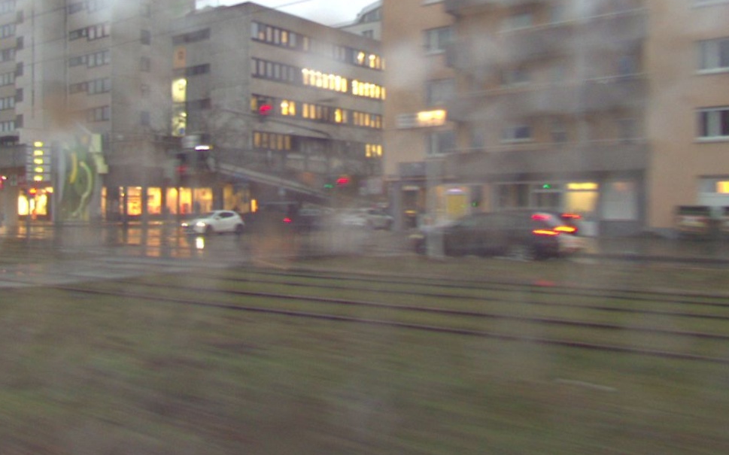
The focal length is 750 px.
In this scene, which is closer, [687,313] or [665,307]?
[687,313]

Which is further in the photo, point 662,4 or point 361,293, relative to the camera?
point 662,4

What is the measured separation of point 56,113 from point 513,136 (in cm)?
5369

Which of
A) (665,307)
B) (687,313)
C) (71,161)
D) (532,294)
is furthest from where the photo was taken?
(71,161)

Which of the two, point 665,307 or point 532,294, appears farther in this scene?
point 532,294

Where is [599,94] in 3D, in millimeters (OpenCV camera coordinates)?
(10362, -5846, 35361)

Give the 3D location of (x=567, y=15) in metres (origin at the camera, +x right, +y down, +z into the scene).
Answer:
(9.61, -9.95, 37.51)

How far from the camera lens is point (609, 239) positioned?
120 ft

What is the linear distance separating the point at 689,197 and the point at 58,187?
4512cm

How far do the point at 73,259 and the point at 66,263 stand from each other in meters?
0.85

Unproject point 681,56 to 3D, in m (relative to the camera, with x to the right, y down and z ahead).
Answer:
(13.13, -7.06, 33.70)

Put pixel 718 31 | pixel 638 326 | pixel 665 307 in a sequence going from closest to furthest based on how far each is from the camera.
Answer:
pixel 638 326 < pixel 665 307 < pixel 718 31

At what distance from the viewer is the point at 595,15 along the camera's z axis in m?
36.6

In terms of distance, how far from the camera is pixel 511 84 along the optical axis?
129 ft

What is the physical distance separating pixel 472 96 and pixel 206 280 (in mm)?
27210

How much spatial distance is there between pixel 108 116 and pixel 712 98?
2302 inches

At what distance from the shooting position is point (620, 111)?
36.5m

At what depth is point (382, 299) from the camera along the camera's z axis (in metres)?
12.2

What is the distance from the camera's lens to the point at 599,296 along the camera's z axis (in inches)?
509

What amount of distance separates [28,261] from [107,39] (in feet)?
179

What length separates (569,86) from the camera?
37610 millimetres

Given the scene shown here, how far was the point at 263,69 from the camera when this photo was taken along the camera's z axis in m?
73.5

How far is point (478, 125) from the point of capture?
4011 centimetres
